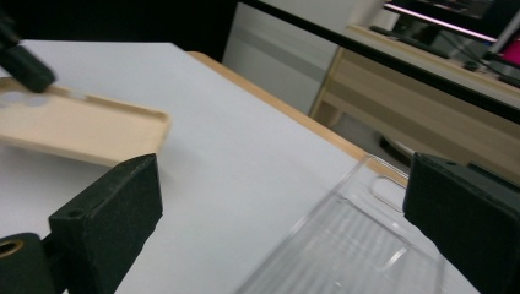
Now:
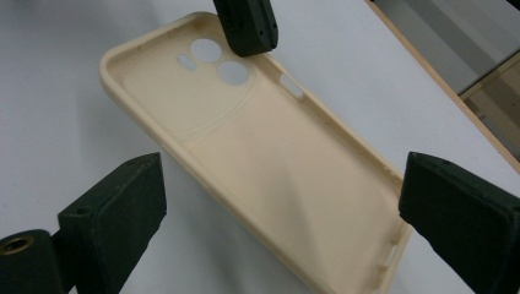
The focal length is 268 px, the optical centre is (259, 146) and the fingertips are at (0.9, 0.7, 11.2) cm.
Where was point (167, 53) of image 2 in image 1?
out of view
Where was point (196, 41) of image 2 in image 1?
[5, 94]
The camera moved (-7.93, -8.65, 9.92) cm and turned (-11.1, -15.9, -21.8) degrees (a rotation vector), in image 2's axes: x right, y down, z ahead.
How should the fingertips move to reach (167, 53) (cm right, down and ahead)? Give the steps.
In image 1: out of view, so can't triangulate
Depth: about 14.6 cm
Right of the camera = (x - centre x) * depth / focal length = (167 - 259) * 14.6 / 268 = -5.0 cm
Down from the camera = (y - centre y) * depth / focal length = (53 - 146) * 14.6 / 268 = -5.1 cm
From the fingertips = (right, down, depth) - fingertips = (-5.0, -5.1, 14.6) - (0.9, 0.7, 11.2) = (-5.9, -5.8, 3.4) cm
Would closing now pinch that exact spot? no
